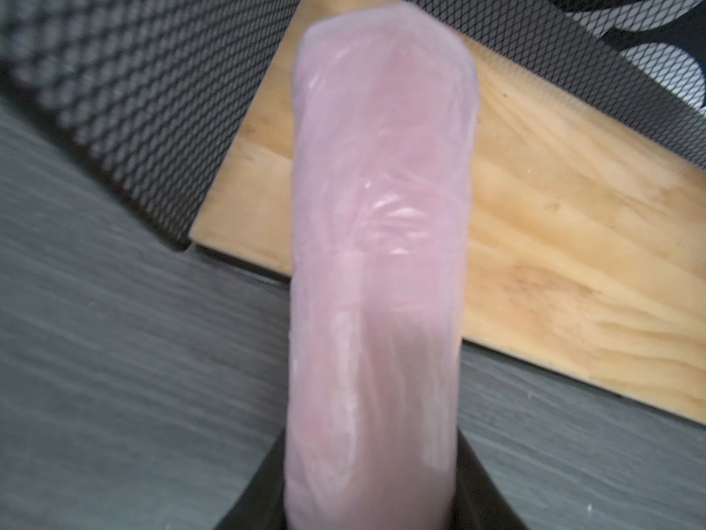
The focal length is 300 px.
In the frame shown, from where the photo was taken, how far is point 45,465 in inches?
3.84

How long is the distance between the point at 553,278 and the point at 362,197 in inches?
4.78

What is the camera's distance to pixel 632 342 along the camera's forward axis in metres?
0.144

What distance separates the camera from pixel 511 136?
0.492ft

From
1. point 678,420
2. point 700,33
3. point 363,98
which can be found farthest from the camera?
point 700,33

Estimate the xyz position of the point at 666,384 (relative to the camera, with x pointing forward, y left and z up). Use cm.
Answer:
(14.5, -15.8, -5.6)

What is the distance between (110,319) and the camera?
0.357ft

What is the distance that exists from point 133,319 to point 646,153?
10.92 inches

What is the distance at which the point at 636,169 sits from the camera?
16.7cm

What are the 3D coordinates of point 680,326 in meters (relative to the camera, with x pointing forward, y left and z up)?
(0.153, -0.176, -0.031)

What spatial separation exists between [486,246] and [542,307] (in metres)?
0.038

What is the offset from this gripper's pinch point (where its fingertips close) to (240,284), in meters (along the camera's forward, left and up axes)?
(0.024, 0.049, 0.040)

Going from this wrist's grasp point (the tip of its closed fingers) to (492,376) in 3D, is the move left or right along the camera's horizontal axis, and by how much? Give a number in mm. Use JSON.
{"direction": "right", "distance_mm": 62}

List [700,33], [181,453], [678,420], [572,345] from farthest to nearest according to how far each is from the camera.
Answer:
[700,33], [678,420], [572,345], [181,453]

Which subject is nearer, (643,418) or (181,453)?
(181,453)

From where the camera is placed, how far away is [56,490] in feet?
0.319

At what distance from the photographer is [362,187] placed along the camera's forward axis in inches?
2.62

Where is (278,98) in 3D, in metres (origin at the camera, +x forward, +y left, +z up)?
(0.122, 0.031, 0.065)

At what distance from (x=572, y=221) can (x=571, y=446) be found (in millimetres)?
104

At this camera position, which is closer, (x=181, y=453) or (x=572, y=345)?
(x=181, y=453)

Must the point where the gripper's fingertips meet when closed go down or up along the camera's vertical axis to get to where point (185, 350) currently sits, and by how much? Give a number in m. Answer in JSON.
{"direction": "up", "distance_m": 0.018}

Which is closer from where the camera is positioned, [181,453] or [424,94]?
[424,94]

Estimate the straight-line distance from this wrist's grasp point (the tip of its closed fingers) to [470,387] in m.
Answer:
0.063

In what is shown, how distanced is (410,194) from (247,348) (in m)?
0.086

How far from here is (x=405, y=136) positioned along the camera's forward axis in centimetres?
6.8

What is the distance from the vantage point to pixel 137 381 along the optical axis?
0.107 m
